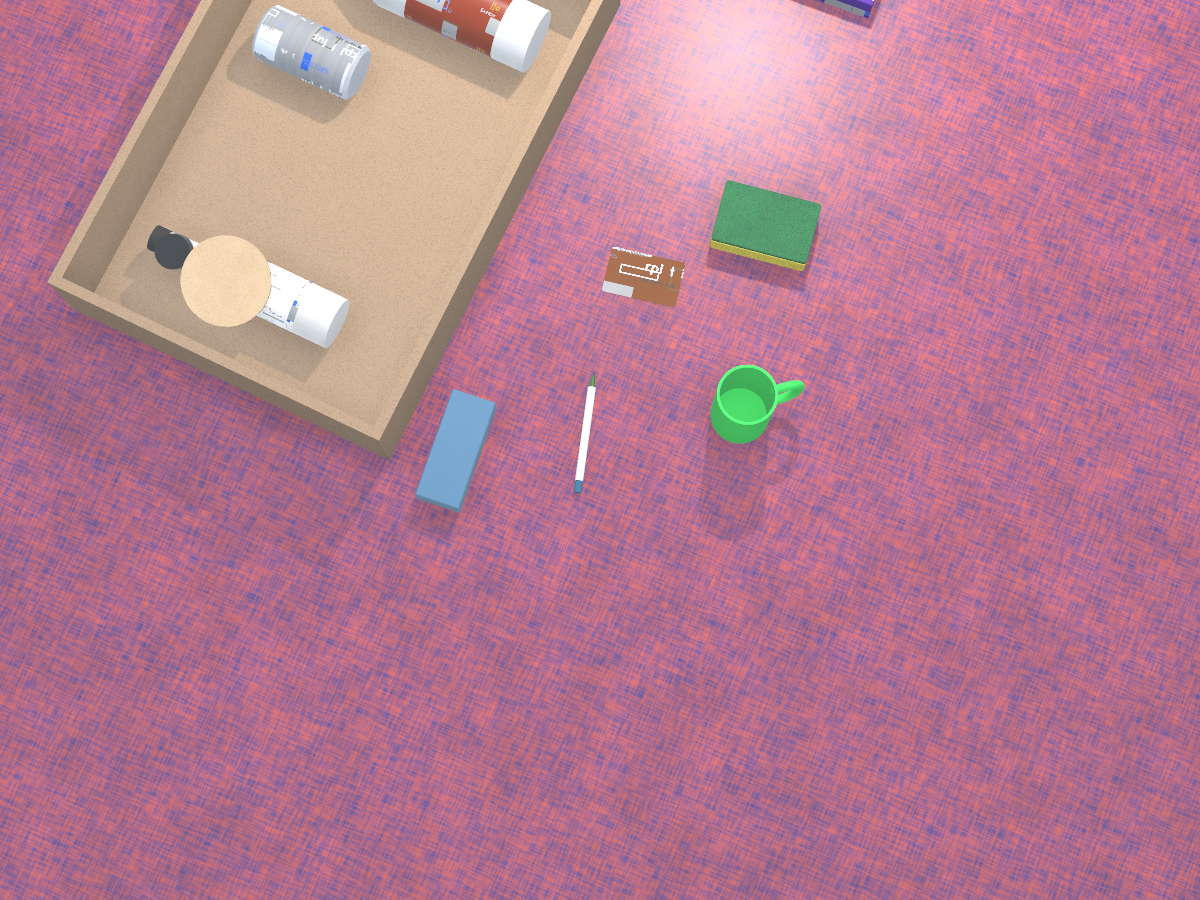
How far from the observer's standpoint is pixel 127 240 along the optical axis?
2.332 metres

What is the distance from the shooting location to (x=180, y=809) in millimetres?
2222

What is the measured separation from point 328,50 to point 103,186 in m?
0.297

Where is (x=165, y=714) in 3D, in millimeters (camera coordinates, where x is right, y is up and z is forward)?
(-476, -290, 2240)

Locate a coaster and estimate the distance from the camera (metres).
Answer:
(226, 281), 2.258 metres

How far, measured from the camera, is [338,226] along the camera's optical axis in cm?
233.7

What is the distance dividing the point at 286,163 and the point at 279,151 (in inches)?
0.66

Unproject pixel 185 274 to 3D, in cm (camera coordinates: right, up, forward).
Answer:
(-45.8, 19.4, 225.9)

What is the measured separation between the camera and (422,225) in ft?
7.670

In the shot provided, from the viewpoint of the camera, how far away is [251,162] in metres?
2.350

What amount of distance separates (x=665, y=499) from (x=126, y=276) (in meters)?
0.663

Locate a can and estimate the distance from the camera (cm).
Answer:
(311,52), 230.6 cm

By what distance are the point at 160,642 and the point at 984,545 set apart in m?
0.920

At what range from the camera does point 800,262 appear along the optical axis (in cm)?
230.0

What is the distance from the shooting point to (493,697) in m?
2.246

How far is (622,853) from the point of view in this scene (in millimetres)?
2217
